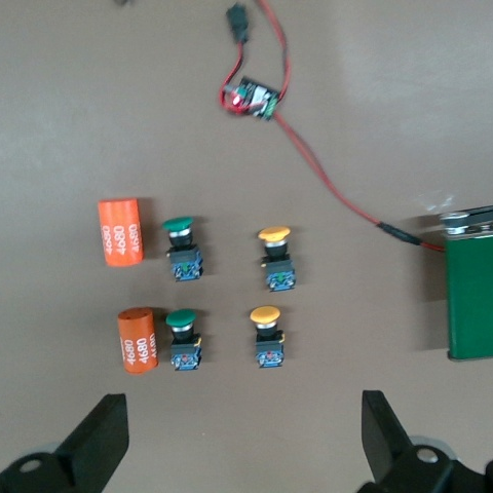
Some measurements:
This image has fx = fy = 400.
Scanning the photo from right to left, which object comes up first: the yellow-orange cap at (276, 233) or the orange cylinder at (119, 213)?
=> the yellow-orange cap
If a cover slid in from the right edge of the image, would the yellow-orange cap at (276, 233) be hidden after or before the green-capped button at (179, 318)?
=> before
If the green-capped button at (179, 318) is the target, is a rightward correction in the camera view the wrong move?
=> yes
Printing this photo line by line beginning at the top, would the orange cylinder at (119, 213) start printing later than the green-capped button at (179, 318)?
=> no
